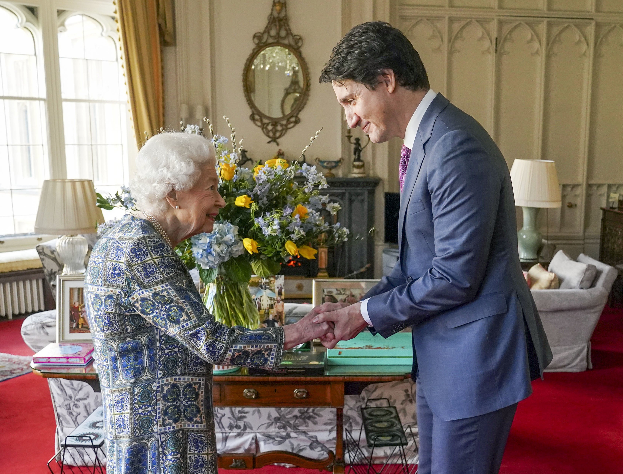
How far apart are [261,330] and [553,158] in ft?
22.1

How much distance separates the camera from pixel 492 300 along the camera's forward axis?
150cm

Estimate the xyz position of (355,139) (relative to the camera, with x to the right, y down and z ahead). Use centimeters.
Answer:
(51, -113, 702)

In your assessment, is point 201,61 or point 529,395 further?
point 201,61

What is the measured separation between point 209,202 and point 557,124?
266 inches

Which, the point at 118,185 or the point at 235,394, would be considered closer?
the point at 235,394

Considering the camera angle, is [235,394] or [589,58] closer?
[235,394]

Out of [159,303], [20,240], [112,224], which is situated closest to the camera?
[159,303]

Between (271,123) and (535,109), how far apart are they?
3226mm

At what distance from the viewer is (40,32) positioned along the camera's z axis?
630 centimetres

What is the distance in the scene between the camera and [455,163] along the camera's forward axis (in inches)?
57.0

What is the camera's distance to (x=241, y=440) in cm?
296

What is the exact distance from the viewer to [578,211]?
7480 millimetres

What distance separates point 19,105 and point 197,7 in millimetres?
2193

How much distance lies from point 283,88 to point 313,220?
5.04 m

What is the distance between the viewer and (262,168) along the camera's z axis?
2.25m

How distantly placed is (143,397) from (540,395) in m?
3.28

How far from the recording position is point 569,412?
12.4 feet

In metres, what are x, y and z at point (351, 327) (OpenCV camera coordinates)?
(0.12, 0.26, 1.75)

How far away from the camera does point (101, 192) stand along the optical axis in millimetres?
6708

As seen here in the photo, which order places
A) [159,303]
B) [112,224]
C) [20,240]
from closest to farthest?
1. [159,303]
2. [112,224]
3. [20,240]

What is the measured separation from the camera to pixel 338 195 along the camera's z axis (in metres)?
6.91

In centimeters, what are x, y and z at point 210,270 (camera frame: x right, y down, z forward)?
(-37, 12, 221)
